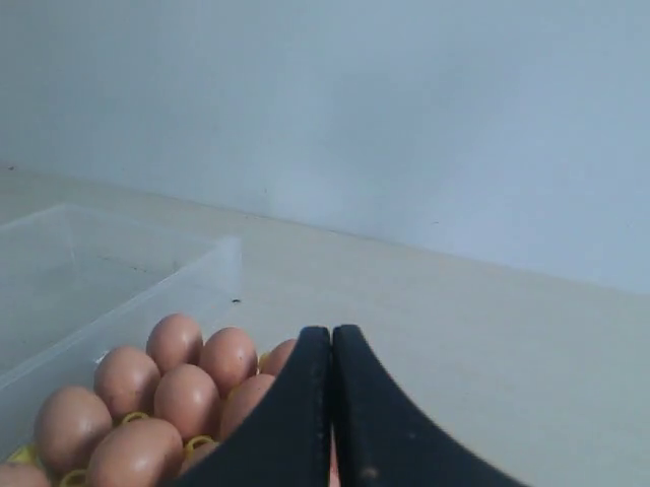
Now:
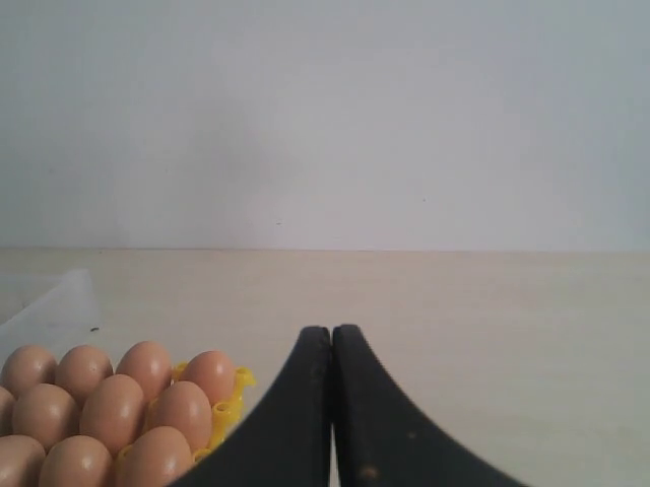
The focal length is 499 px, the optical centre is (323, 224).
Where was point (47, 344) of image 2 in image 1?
[193, 310]
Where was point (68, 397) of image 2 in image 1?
[212, 384]
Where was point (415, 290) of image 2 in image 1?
[602, 337]
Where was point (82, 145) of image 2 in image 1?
[251, 108]
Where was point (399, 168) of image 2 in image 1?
[605, 184]
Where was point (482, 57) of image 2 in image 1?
out of view
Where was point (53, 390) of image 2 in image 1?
[198, 373]
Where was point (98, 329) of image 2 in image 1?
[239, 301]
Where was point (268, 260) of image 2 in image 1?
[419, 261]
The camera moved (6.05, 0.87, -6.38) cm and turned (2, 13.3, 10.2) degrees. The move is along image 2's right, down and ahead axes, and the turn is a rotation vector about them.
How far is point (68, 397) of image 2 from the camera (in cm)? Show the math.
Same point in image 1: (212, 384)
Lens distortion: small
With the camera's turn undone = (212, 384) rotated by (-2, -13.3, -10.2) degrees = (116, 446)
Parallax in y = 446 − 397 = 49 px
Pixels from centre = 446 − 224 = 222 px
Depth = (focal length × move down − pixels from centre × move ahead) / parallax = (499 × 0.87 − 222 × (-6.38)) / 49 = (434.13 − (-1416.36)) / 49 = 1850.49 / 49 = 37.8 cm
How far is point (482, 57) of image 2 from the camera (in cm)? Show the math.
Same point in image 1: out of view, so can't triangulate
Depth by eye ≈ 60.6 cm
